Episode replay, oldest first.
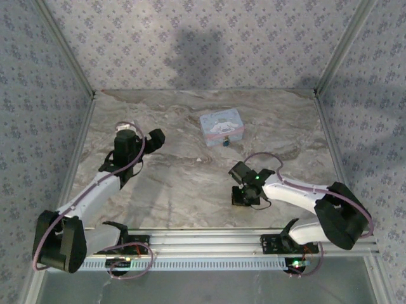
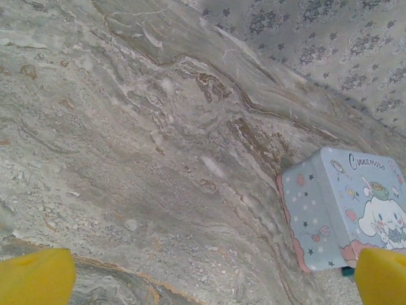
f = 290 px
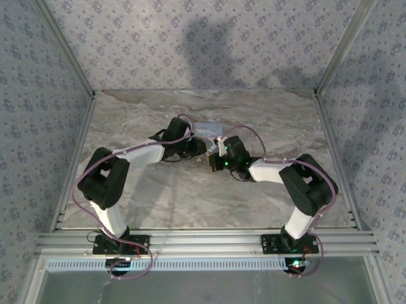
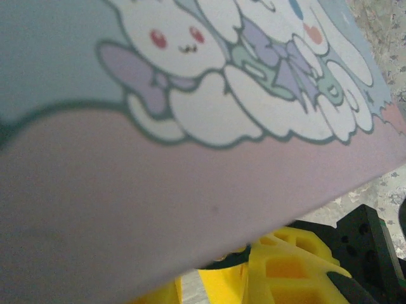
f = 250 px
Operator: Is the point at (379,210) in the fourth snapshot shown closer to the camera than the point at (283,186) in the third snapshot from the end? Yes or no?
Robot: No
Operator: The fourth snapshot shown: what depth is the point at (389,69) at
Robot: 47.7 cm
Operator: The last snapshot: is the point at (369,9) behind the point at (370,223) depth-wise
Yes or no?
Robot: Yes
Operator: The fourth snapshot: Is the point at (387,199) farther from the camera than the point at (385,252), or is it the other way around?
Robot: The point at (387,199)
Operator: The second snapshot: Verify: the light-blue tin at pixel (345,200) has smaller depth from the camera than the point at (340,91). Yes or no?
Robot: Yes
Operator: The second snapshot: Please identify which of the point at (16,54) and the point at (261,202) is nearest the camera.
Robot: The point at (16,54)
